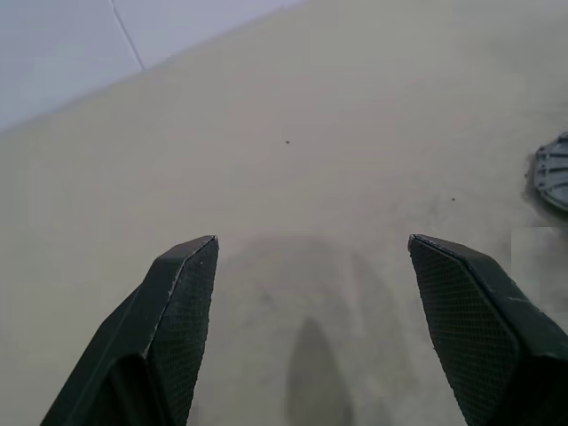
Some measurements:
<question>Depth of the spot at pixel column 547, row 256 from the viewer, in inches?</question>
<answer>6.3 inches.</answer>
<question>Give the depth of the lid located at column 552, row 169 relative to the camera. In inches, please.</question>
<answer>7.3 inches.</answer>
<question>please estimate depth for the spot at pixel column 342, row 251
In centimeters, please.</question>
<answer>19.3 centimeters.</answer>
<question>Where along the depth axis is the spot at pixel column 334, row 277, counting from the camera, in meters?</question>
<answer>0.184 meters.</answer>
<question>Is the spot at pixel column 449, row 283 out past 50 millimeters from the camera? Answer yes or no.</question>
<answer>Yes.</answer>
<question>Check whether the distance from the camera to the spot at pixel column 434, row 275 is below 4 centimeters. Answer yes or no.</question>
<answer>No.</answer>
